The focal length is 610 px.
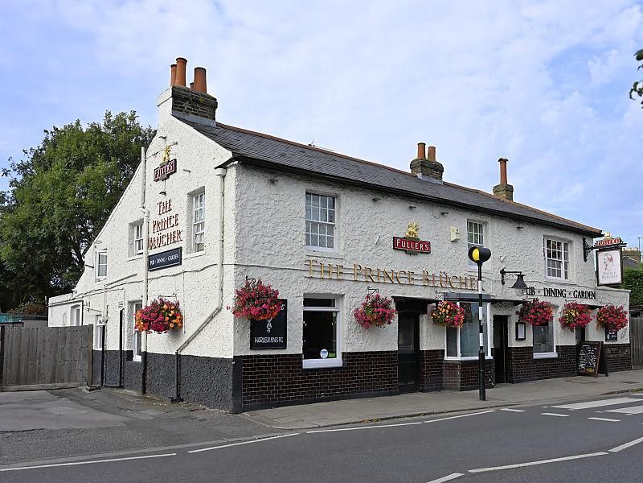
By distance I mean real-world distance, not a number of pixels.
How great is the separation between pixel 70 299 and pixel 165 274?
9.62 m

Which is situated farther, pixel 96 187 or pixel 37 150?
pixel 37 150

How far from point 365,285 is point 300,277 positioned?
80.9 inches

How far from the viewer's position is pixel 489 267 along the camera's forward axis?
749 inches

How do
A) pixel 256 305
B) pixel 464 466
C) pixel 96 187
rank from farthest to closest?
1. pixel 96 187
2. pixel 256 305
3. pixel 464 466

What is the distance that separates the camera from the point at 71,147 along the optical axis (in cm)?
3173

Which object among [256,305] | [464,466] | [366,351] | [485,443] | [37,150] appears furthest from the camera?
[37,150]

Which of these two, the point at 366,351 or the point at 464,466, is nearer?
the point at 464,466

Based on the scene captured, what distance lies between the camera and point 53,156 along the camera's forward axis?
1294 inches

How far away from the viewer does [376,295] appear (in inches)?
606

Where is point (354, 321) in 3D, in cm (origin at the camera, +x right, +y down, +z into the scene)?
(81, 199, 1505)

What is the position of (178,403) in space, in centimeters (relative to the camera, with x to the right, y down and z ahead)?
(-342, 389, 1452)

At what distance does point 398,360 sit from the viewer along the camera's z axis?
16.2m

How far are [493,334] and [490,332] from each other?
1.50 metres

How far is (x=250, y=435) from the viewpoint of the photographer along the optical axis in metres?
10.8

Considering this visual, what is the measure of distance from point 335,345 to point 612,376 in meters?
11.8

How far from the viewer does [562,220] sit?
24000 mm

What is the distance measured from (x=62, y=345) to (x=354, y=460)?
1399 centimetres

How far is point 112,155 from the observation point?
32.9m

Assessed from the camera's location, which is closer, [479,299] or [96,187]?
[479,299]

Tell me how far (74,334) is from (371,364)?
33.8 ft

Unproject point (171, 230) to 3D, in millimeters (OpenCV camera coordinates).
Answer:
(-3983, -288, 16078)

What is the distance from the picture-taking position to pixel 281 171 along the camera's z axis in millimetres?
14102
